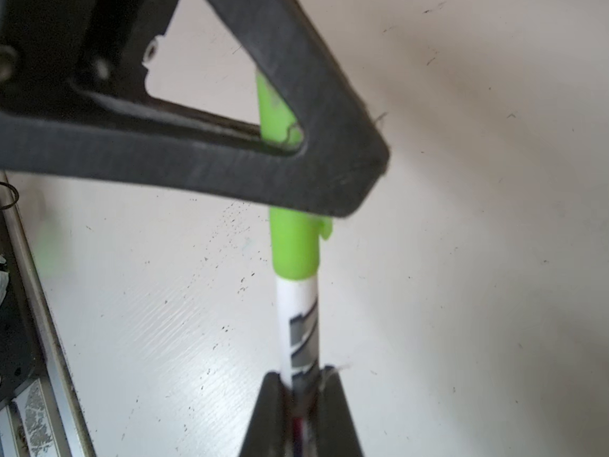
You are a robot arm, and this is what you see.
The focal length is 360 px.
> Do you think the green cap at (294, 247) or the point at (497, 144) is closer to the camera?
green cap at (294, 247)
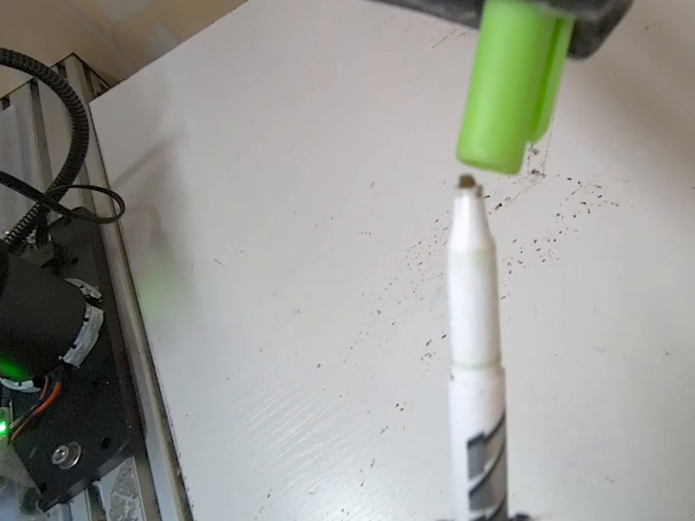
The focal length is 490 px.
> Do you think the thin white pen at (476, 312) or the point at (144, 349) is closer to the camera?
thin white pen at (476, 312)
